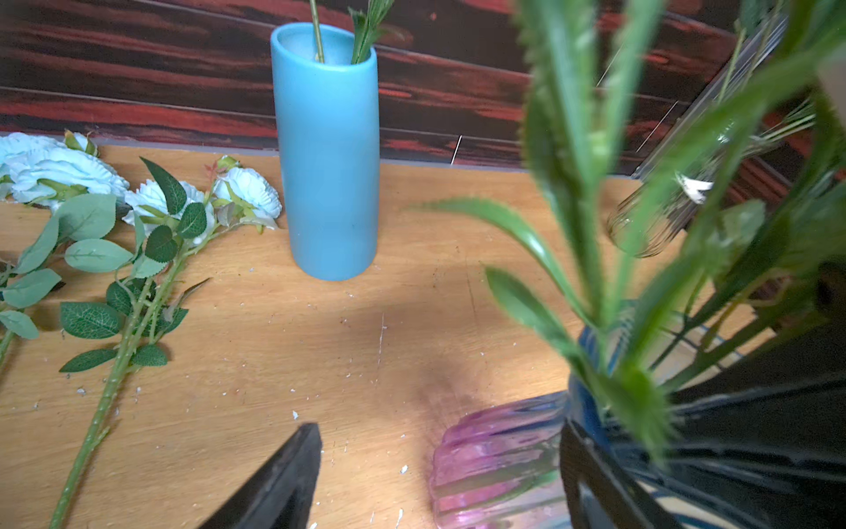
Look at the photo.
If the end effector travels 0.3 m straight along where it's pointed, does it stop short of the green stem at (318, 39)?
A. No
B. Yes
A
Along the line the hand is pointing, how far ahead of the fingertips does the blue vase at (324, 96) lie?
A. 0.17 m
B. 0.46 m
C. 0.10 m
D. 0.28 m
A
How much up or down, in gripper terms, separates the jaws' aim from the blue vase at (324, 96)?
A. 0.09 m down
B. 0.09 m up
B
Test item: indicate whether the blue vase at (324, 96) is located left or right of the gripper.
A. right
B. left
B
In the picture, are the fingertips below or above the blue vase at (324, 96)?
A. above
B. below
B
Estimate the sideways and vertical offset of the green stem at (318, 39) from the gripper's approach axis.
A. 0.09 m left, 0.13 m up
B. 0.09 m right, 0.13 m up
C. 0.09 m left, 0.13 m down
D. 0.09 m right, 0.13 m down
A
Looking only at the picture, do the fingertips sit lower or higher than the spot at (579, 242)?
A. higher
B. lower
B
